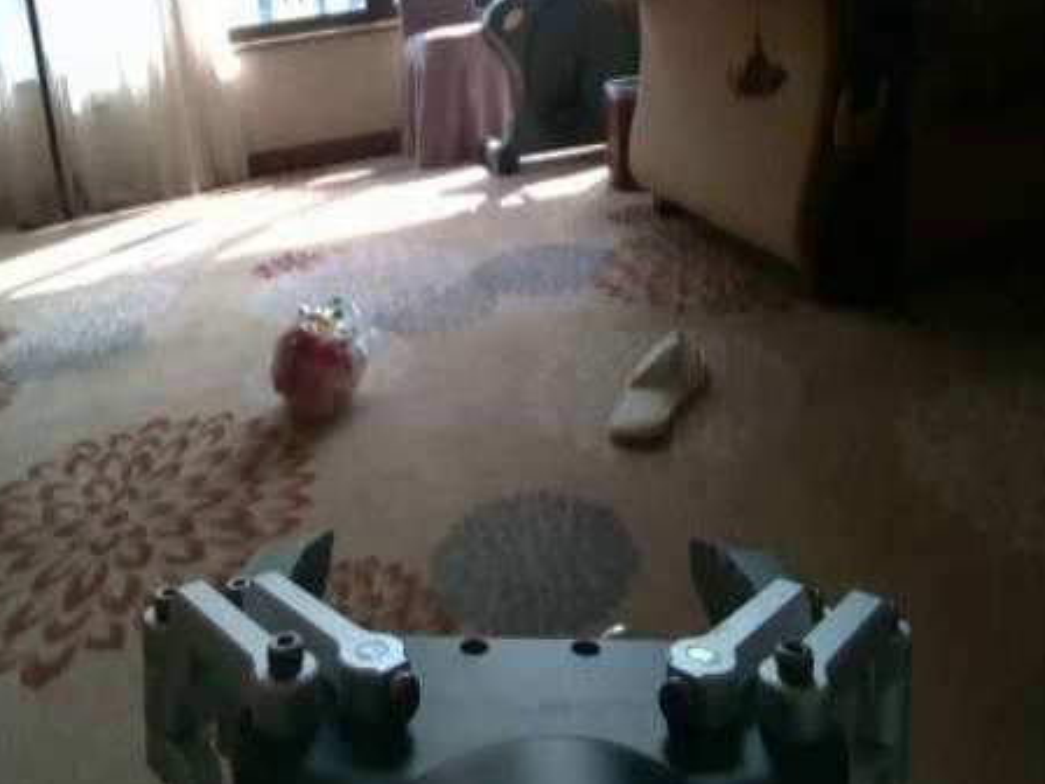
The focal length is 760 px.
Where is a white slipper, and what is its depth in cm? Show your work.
Pixel: (668, 376)
Endpoints: (631, 373), (680, 412)
Size in the image = √((680 - 631)² + (412 - 373)²) = 63 px
True size ≈ 9.7 cm
Depth = focal length × true size / size in the image = 760 × 9.7 / 63 = 117.0 cm
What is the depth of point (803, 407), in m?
1.108
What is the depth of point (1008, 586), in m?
0.749
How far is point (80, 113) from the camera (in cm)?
337.6
